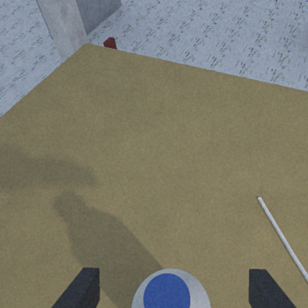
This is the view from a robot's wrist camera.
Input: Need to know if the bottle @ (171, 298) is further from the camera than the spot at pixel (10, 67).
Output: No
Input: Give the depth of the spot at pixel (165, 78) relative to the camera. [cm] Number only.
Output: 56.4
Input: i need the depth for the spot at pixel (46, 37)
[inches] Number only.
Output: 93.6
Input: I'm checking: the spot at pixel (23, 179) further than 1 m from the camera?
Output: No
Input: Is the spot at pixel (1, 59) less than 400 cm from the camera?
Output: Yes
